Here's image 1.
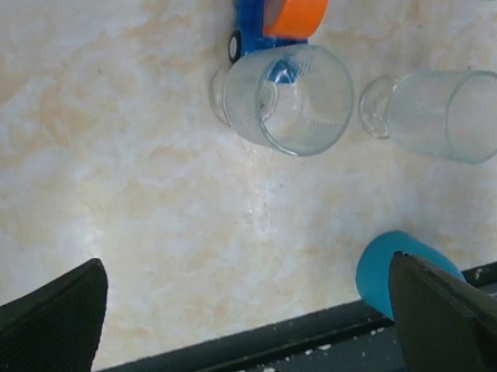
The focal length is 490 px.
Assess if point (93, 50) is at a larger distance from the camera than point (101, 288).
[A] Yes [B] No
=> [A]
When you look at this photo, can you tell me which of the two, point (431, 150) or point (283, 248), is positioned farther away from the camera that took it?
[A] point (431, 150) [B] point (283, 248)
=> [B]
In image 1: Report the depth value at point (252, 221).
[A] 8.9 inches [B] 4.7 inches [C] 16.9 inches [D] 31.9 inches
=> [C]
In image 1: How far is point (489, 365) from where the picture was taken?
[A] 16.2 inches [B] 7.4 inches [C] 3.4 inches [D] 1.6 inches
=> [C]
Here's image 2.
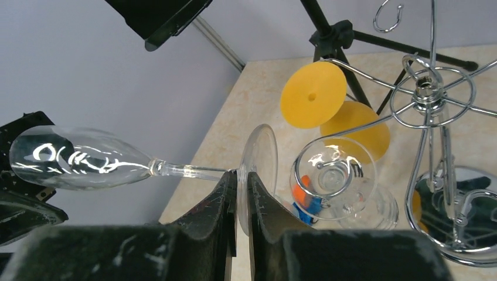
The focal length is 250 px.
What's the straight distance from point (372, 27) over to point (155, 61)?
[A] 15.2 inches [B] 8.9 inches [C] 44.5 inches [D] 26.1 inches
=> [D]
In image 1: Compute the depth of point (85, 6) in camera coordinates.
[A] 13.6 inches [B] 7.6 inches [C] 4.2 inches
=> [A]
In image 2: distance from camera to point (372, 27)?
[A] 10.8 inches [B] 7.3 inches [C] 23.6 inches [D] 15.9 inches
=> [C]
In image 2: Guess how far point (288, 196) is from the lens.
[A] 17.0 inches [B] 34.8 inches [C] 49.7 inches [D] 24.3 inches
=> [D]
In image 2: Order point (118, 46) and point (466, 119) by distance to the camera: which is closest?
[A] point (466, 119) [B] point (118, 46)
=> [A]
